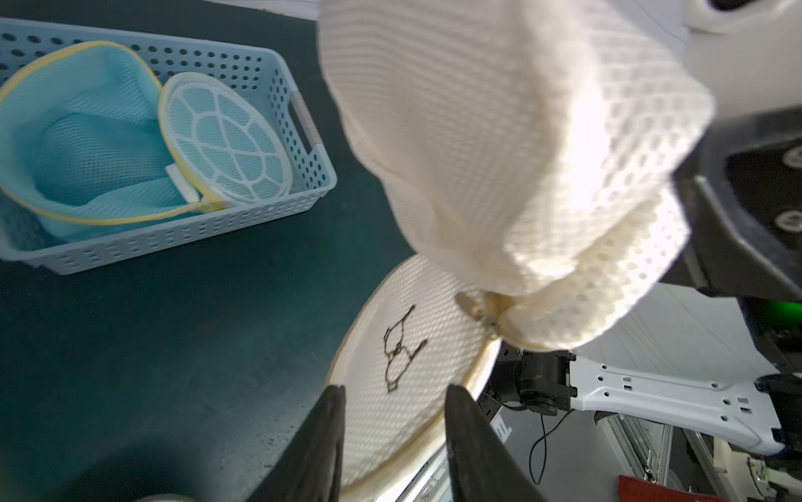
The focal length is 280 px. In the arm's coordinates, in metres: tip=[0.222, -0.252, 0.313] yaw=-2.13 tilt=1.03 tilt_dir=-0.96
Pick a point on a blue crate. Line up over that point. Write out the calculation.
Blue crate: at (243, 221)
Where the gripper would land: (254, 390)
Offset right in the image: about -0.053 m
Offset up in the image: about 0.178 m
Image right, in the arm's axes = (cos(yaw), sin(yaw)) = (cos(-2.13), sin(-2.13)) = (-0.531, -0.848)
Image up, in the arm's axes = (-sin(yaw), cos(yaw)) = (0.848, -0.531)
Move = offset right * image right + offset up * image up = -0.053 * (-0.531, -0.848) + 0.178 * (0.848, -0.531) = (0.179, -0.050) m
Target = tip + move = (0.222, -0.252) + (0.179, -0.050) = (0.401, -0.302) m
Length of the move = sqrt(0.179^2 + (-0.050)^2) = 0.186 m
Already lined up (within 0.02 m)? 0.186 >= 0.02, so no
